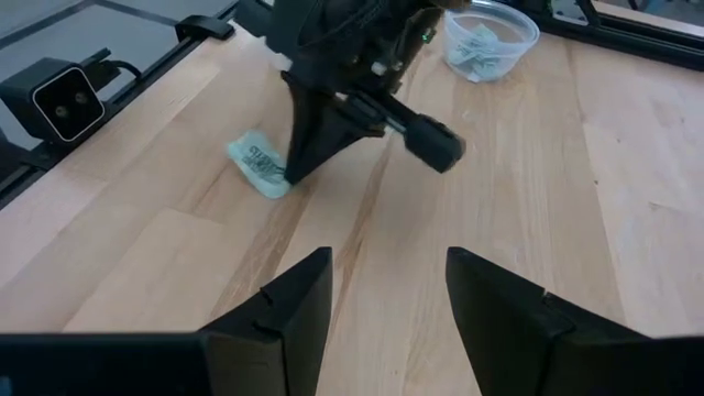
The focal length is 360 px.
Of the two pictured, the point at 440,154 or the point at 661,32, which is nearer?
the point at 440,154

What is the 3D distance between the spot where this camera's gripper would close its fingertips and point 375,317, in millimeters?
121

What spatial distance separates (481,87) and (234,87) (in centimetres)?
26.4

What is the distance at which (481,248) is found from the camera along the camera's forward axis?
10.24 inches

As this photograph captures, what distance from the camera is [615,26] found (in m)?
0.519

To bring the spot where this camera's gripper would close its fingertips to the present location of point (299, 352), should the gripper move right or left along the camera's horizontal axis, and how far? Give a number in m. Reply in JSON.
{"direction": "left", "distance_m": 0.021}

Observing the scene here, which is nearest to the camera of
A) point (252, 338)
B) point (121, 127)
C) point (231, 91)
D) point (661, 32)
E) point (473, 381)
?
point (252, 338)

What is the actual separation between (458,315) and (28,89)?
0.293 meters

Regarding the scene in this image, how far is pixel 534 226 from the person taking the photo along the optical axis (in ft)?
0.919

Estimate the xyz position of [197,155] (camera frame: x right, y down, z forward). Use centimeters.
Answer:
(-12.4, -3.5, 28.0)

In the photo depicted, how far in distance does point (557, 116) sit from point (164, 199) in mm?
387

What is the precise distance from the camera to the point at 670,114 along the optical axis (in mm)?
413

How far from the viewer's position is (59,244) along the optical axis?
0.220 meters

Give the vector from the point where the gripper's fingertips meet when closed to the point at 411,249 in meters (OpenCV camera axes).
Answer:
(0.030, 0.016, 0.143)

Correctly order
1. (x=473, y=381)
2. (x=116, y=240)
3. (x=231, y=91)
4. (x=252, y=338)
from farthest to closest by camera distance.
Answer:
(x=231, y=91) → (x=116, y=240) → (x=473, y=381) → (x=252, y=338)

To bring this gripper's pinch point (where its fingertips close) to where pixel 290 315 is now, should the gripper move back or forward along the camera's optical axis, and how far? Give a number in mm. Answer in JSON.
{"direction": "back", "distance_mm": 45}

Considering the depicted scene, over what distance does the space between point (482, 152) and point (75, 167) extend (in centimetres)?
33.0

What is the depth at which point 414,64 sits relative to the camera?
409 mm

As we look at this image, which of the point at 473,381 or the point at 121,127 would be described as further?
the point at 121,127

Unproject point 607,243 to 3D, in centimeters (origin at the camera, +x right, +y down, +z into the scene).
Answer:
(20.1, 3.5, 27.9)

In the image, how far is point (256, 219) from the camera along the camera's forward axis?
25.1 cm

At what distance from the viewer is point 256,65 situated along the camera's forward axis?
1.200 ft

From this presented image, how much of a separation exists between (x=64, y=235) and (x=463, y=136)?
1.055ft

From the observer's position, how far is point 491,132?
34.8 centimetres

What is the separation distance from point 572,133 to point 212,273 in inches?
14.31

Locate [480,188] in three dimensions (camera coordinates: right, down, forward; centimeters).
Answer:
(10.6, -0.9, 29.7)

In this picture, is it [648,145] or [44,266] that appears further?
[648,145]
